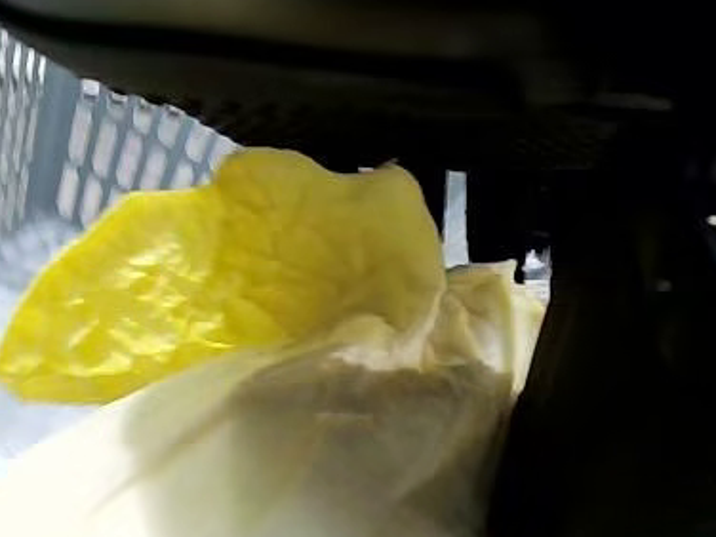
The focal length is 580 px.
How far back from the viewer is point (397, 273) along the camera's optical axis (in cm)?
8.7

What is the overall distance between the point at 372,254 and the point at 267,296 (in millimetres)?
19

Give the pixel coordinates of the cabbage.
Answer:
[189,461]

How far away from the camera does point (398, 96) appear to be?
0.057 metres

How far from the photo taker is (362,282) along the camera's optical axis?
8.8 centimetres

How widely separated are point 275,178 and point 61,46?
34mm

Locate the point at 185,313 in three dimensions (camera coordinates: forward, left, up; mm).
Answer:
(100, 27, -8)

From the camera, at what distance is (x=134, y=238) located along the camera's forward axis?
102 millimetres

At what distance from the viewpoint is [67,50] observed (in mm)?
61

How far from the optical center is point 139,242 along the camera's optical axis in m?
0.102

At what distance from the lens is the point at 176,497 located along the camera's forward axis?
0.260 ft

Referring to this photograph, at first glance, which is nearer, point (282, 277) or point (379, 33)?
point (379, 33)

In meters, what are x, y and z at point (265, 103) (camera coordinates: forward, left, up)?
(0.066, 0.009, 0.017)

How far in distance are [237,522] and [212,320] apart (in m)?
0.033

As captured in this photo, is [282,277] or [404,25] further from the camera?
[282,277]

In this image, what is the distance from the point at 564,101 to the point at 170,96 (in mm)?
42

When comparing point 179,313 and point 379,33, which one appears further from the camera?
point 179,313

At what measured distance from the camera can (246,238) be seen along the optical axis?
0.309 ft
